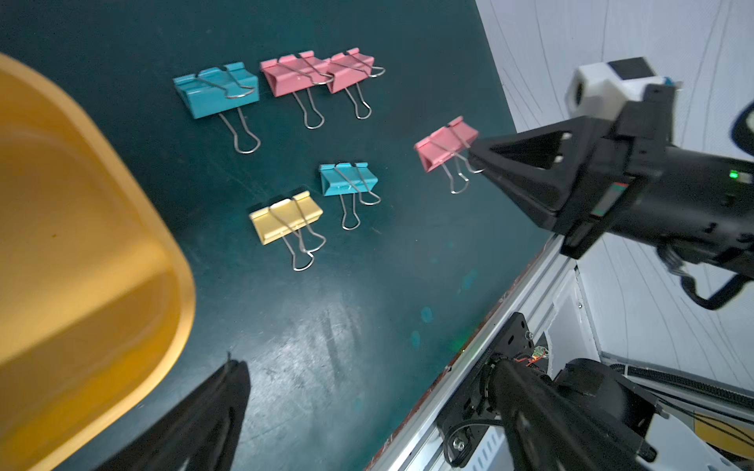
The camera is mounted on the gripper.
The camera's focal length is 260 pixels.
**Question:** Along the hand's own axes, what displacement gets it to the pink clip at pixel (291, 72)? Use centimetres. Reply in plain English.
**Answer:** 6.7 cm to the left, 9.7 cm up and 18.5 cm forward in the hand's frame.

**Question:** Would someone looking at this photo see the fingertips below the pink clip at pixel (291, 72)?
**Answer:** Yes.

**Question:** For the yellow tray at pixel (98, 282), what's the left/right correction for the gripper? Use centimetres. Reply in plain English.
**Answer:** Roughly 16.6 cm to the left for the yellow tray at pixel (98, 282).

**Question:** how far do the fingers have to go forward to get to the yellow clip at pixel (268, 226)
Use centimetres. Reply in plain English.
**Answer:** It's 12.4 cm.

